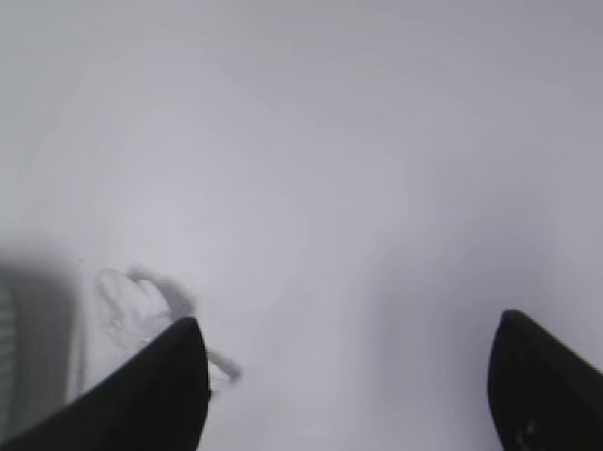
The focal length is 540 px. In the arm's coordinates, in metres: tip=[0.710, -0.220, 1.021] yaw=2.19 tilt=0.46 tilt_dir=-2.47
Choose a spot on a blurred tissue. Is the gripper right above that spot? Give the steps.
Blurred tissue: pixel (139, 306)
Where the gripper would land: (354, 296)
Gap right in the image ≈ -0.130 m
Gap up in the image ≈ -0.003 m
Image right, in the arm's axes = (cos(yaw), sin(yaw)) = (cos(2.19), sin(2.19)) = (-0.580, 0.814)
Image up, in the arm's axes = (-sin(yaw), cos(yaw)) = (-0.814, -0.580)
Move = gap right × image right + gap up × image up = -0.130 × (-0.580, 0.814) + (-0.003) × (-0.814, -0.580) = (0.078, -0.104) m
Target = tip + move = (0.710, -0.220) + (0.078, -0.104) = (0.788, -0.324) m
Length of the move = √(0.078² + (-0.104)²) = 0.130 m
Lined up (within 0.02 m)? 0.130 ≥ 0.02, so no
